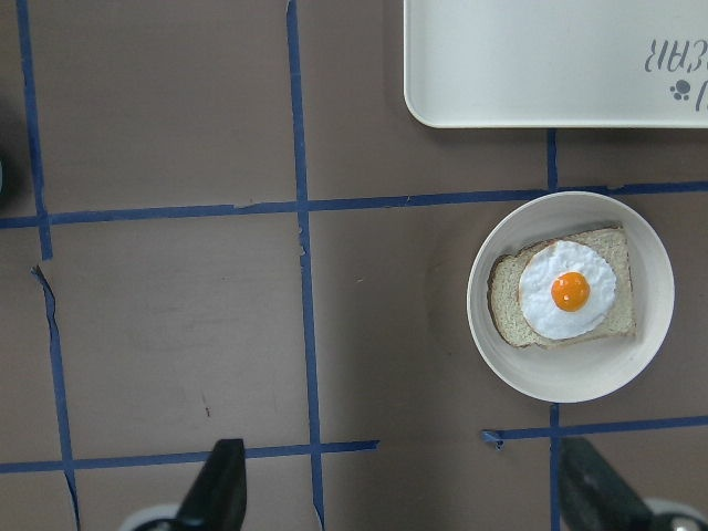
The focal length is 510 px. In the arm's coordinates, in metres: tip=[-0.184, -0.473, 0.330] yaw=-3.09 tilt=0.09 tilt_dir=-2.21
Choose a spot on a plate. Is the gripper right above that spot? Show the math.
Plate: at (487, 332)
Where the gripper would land: (354, 310)
Gap right in the picture ≈ 0.125 m
Gap up in the picture ≈ -0.022 m
Picture right, in the arm's axes = (cos(yaw), sin(yaw)) = (cos(-3.09), sin(-3.09)) = (-0.999, -0.052)
Picture up, in the arm's axes = (-sin(yaw), cos(yaw)) = (0.052, -0.999)
Move = gap right × picture right + gap up × picture up = 0.125 × (-0.999, -0.052) + (-0.022) × (0.052, -0.999) = (-0.126, 0.015) m
Goal = tip + move = (-0.184, -0.473) + (-0.126, 0.015) = (-0.310, -0.458) m
Distance to move = √((-0.126)² + 0.015²) = 0.127 m
Lined up (within 0.02 m)? 0.127 ≥ 0.02, so no
